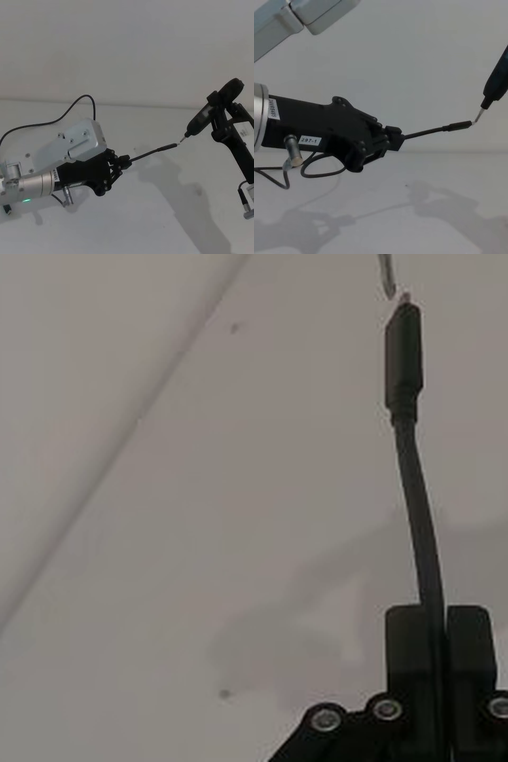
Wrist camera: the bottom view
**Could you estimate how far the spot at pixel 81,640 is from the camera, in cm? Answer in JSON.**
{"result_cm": 40.6}

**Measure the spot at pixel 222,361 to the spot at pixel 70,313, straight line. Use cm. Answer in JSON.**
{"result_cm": 9.4}

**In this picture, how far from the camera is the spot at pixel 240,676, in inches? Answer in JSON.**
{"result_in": 13.6}

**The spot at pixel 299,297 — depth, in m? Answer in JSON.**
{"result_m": 0.548}

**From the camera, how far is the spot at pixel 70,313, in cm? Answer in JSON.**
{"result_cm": 48.2}

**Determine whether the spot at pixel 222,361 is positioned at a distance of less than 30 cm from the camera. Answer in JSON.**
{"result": false}

